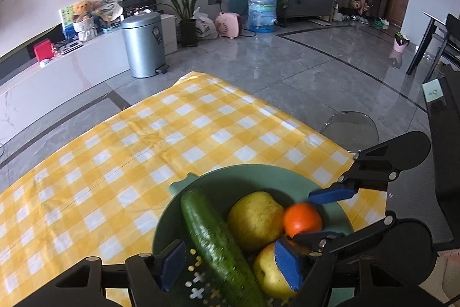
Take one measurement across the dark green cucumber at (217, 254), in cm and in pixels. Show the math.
Physical span ≈ 3.5 cm
Edge pixels: (205, 262), (236, 244)
Span in the image = √((236 − 205)² + (262 − 244)²) = 36 px
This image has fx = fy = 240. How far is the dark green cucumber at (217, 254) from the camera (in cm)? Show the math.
Depth = focal length × physical span ÷ span in the image = 240 × 3.5 ÷ 36 = 23.3 cm
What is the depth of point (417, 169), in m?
0.140
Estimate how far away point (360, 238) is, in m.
0.155
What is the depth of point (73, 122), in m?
1.133
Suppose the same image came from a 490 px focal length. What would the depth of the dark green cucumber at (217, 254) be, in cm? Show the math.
Depth = focal length × physical span ÷ span in the image = 490 × 3.5 ÷ 36 = 47.6 cm
